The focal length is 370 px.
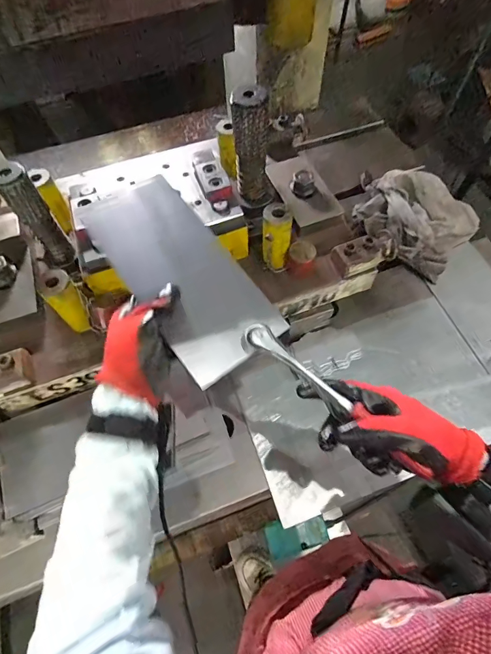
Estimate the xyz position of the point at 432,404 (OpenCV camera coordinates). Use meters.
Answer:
(0.306, 0.127, 0.612)

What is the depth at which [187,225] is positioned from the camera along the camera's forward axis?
43.4 centimetres

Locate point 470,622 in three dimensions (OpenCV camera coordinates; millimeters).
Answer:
(137, 180, 228)

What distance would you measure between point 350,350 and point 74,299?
0.425 meters

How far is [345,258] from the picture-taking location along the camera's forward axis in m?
0.545

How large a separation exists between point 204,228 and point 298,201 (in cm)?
22.3

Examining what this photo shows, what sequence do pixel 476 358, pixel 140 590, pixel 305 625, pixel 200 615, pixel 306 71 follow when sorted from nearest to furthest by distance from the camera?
pixel 140 590 < pixel 305 625 < pixel 476 358 < pixel 306 71 < pixel 200 615

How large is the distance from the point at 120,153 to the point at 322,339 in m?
0.992

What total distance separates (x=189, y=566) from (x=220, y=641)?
0.740 feet

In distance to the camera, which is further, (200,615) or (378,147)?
(200,615)

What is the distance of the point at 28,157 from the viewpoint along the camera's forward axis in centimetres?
119.2

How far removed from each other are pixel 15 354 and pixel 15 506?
0.191 m

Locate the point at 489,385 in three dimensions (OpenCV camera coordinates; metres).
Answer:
(0.398, 0.095, 0.610)

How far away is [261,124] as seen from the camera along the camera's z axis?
0.468m

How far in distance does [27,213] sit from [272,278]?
341mm

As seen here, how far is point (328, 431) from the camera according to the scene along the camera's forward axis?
387 mm

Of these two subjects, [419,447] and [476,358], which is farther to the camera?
[476,358]

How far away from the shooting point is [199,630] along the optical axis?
1.156 metres

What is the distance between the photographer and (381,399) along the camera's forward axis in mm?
363

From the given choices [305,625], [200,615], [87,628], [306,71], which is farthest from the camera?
[200,615]

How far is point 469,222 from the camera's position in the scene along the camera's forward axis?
747 mm

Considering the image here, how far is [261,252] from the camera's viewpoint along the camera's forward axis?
576 mm

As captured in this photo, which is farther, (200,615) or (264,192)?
(200,615)
